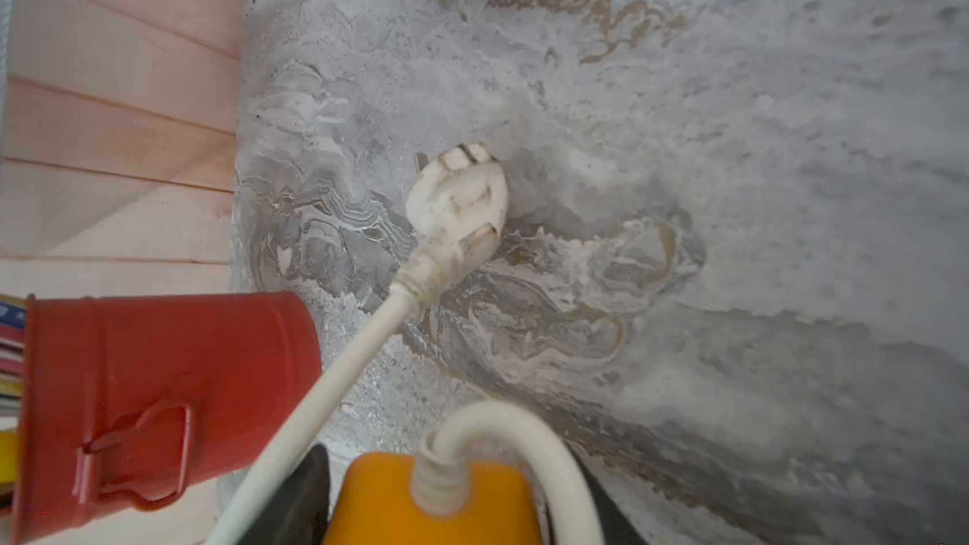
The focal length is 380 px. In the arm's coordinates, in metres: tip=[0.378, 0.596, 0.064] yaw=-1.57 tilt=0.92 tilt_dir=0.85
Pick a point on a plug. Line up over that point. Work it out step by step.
Plug: pixel (457, 198)
Going straight down, the gripper lands at: (443, 465)
Error right in the image ≈ -0.010 m (measured in the arm's xy plane; from this camera angle, the point appears right of the landing spot)
Error up in the image ≈ 0.066 m
Image right, in the arm's axes = (cos(yaw), sin(yaw)) = (cos(-1.57), sin(-1.57)) = (0.001, -1.000)
Image up, in the arm's axes = (-sin(yaw), cos(yaw)) = (1.000, 0.001)
Move = error right × image right + error up × image up = -0.010 × (0.001, -1.000) + 0.066 × (1.000, 0.001) = (0.066, 0.010) m
Target = tip + move = (0.378, 0.596) + (0.066, 0.010) = (0.444, 0.606) m
Length of the move = √(0.066² + 0.010²) = 0.067 m
Lined up to begin with (within 0.02 m)? 0.067 ≥ 0.02, so no
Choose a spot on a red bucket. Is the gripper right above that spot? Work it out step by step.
Red bucket: pixel (151, 395)
Going straight down, the gripper lands at: (443, 465)
Error right in the image ≈ -0.128 m
Error up in the image ≈ -0.002 m
Image right, in the arm's axes = (cos(yaw), sin(yaw)) = (cos(-1.57), sin(-1.57)) = (0.001, -1.000)
Image up, in the arm's axes = (-sin(yaw), cos(yaw)) = (1.000, 0.001)
Move = error right × image right + error up × image up = -0.128 × (0.001, -1.000) + (-0.002) × (1.000, 0.001) = (-0.002, 0.128) m
Target = tip + move = (0.378, 0.596) + (-0.002, 0.128) = (0.376, 0.724) m
Length of the move = √((-0.002)² + 0.128²) = 0.128 m
Lined up (within 0.02 m)? 0.128 ≥ 0.02, so no
